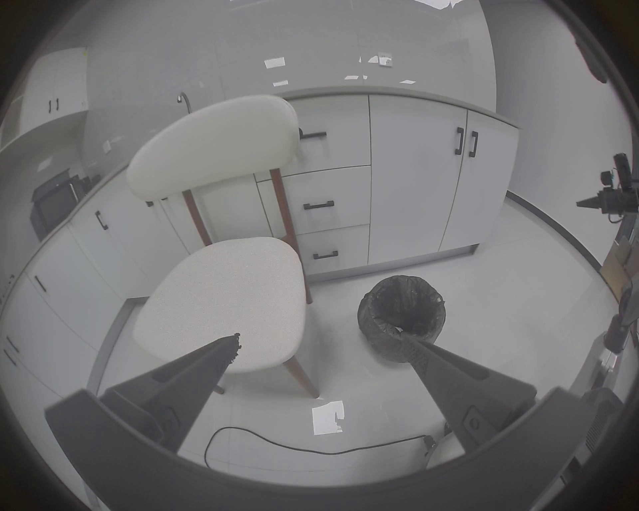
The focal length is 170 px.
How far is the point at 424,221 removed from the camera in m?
0.657

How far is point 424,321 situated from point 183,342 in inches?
23.19

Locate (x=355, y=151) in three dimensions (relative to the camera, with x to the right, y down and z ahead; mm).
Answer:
(113, -322, 474)

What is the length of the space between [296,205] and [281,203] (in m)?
0.097

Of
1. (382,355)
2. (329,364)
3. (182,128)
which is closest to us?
(182,128)

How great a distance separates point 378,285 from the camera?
518 millimetres

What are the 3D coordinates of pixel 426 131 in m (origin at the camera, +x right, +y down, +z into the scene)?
(0.352, -0.412, 0.432)

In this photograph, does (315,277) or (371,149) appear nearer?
(371,149)

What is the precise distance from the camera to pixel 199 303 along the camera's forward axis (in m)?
0.304

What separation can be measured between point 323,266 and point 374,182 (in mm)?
403

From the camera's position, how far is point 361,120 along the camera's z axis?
0.415 metres

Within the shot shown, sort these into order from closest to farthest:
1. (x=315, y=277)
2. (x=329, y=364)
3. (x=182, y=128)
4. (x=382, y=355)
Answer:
1. (x=182, y=128)
2. (x=382, y=355)
3. (x=329, y=364)
4. (x=315, y=277)

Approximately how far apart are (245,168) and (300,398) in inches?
28.42

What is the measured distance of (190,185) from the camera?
38.6 centimetres

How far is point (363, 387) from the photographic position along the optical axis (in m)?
0.483

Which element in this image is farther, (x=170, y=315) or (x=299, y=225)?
(x=299, y=225)

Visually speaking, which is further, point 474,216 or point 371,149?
point 474,216

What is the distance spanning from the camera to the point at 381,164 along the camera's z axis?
50.3 cm

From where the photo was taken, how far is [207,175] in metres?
0.391

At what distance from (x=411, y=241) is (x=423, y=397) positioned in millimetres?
620

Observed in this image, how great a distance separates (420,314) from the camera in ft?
1.597

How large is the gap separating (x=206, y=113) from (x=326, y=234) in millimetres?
528

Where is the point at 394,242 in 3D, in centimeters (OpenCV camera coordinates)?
(32.8, -6.4, 71.2)
